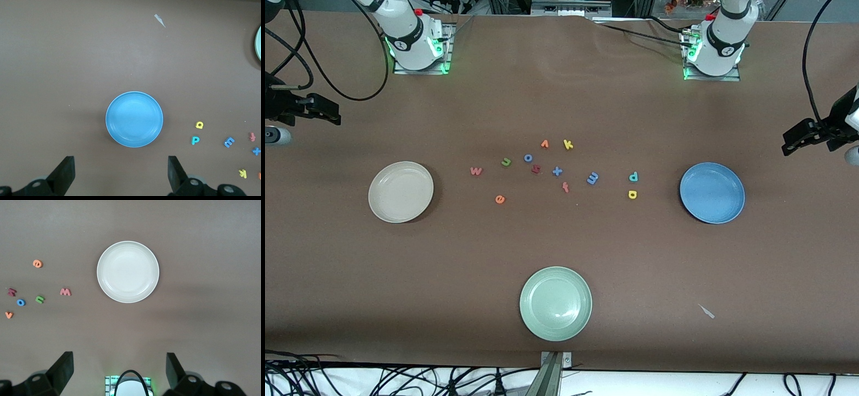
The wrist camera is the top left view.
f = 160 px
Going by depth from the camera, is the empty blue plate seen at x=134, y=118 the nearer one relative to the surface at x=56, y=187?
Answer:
no
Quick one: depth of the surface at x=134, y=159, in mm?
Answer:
approximately 585 mm
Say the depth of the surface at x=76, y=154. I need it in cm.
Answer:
approximately 58 cm
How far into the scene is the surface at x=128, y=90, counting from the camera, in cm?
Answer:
approximately 56 cm
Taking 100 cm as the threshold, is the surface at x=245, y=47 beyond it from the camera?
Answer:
no
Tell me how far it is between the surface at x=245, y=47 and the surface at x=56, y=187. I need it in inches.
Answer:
approximately 26 in
